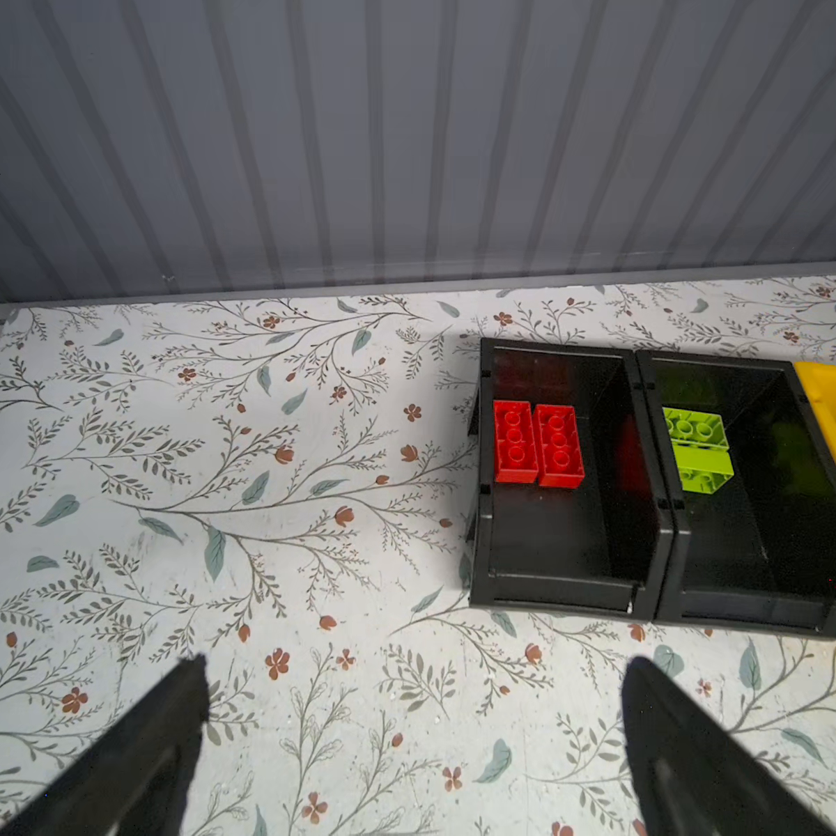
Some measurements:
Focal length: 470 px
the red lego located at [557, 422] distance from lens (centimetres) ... 38.5
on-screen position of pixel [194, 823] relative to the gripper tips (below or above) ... below
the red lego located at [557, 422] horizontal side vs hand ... right
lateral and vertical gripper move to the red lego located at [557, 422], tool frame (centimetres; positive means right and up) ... [12.1, -9.0]
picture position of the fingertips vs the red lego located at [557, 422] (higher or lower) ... lower
